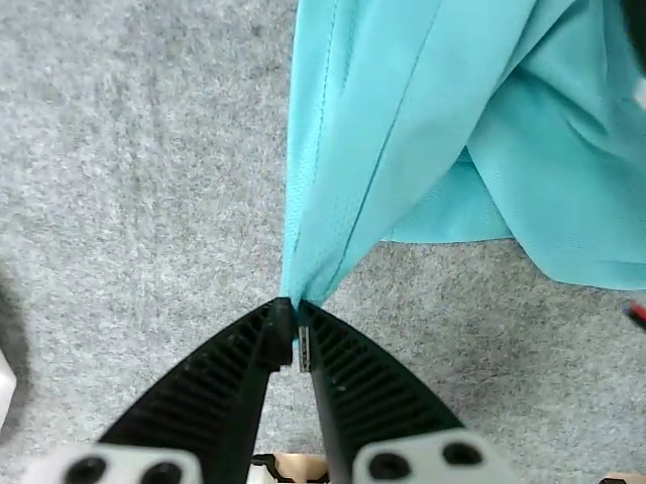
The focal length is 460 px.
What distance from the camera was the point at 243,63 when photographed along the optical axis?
176 mm

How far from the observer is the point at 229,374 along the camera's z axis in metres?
0.098

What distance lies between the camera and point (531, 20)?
15.6 cm

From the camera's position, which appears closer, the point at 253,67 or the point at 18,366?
the point at 253,67

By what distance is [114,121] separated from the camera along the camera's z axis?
0.611 ft

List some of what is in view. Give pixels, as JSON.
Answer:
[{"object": "teal shirt", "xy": [404, 132]}]

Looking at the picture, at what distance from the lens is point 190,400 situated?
91 mm

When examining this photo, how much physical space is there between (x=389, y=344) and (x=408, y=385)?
0.483ft

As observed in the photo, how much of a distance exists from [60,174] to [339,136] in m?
0.128

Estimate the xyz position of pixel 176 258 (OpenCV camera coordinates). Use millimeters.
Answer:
(-63, 10, 215)

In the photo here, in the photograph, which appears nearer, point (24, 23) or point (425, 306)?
point (24, 23)

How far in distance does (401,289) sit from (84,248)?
0.493 feet

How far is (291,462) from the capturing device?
0.903 ft

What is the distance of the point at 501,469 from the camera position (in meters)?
0.072

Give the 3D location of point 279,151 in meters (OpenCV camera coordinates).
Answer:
(-0.013, -0.036, 0.192)

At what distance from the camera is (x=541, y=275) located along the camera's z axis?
0.723ft

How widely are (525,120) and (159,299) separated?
0.590 ft
